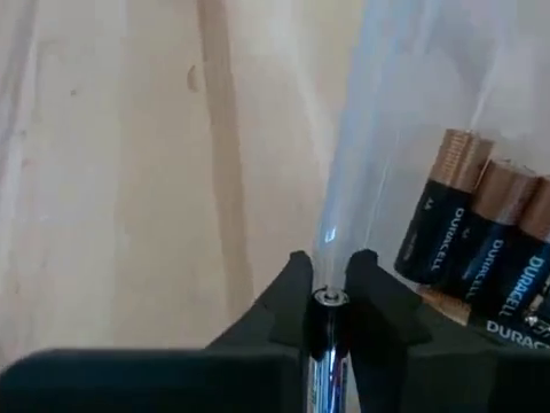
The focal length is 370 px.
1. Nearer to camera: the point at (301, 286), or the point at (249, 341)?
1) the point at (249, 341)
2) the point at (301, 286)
1)
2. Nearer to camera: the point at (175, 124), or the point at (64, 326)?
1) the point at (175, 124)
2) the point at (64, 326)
2)
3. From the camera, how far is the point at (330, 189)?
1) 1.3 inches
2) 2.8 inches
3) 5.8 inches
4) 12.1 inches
3)
